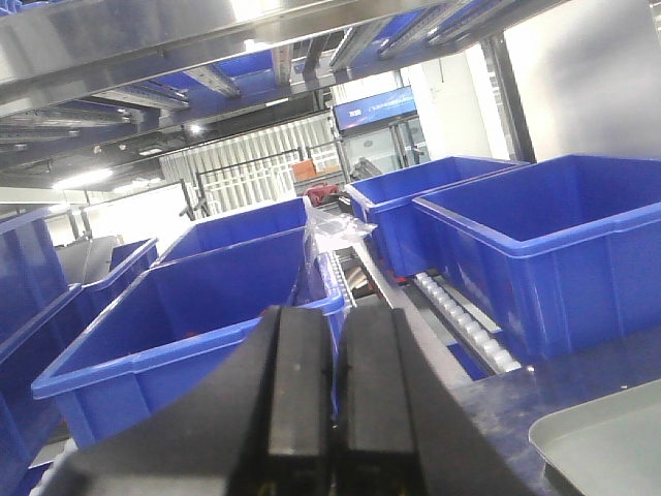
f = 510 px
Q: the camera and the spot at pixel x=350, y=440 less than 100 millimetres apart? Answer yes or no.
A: yes
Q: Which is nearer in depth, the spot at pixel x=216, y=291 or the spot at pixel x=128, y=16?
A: the spot at pixel x=128, y=16
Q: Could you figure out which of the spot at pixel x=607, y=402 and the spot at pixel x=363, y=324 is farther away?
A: the spot at pixel x=607, y=402
